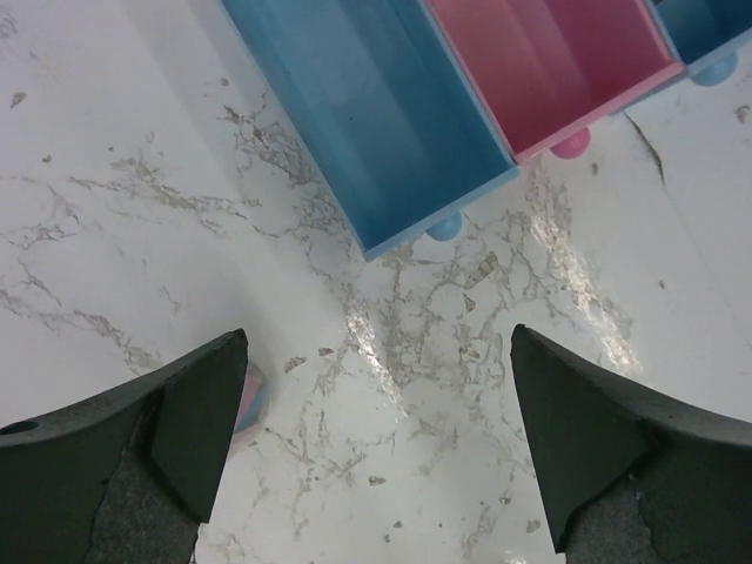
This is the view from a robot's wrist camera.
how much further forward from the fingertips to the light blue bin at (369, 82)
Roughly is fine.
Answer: 0.17 m
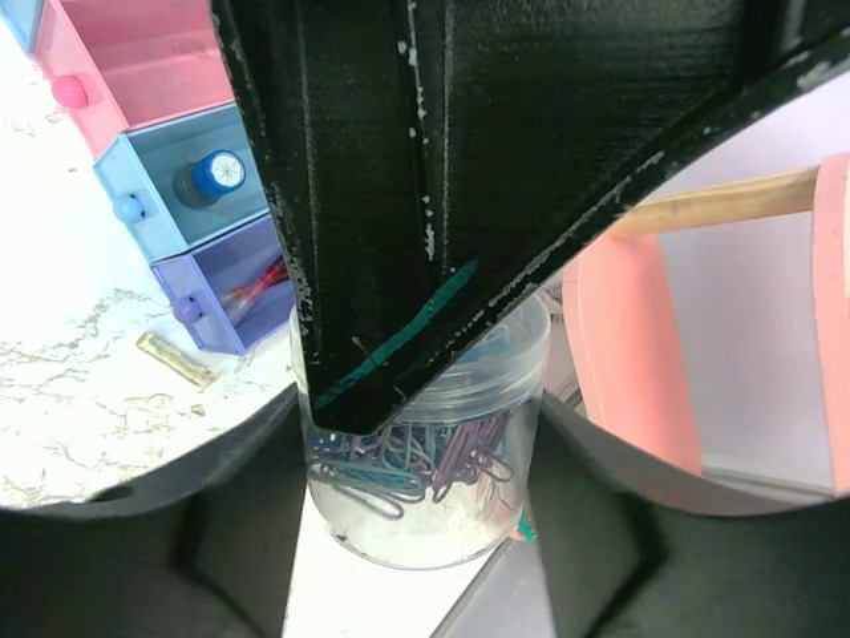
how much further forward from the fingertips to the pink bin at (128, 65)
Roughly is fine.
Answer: 0.29 m
